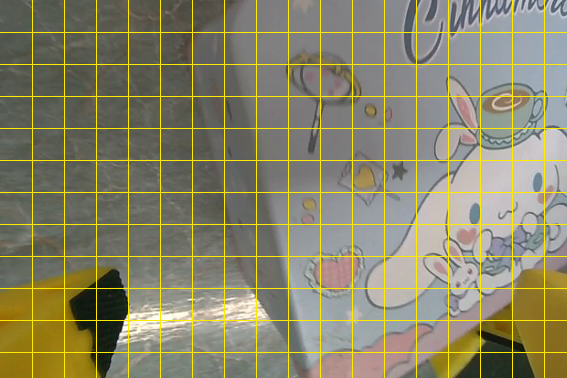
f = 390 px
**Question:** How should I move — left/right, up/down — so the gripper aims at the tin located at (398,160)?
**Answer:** right by 0.024 m, up by 0.017 m

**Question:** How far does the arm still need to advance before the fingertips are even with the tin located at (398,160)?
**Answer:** 0.033 m

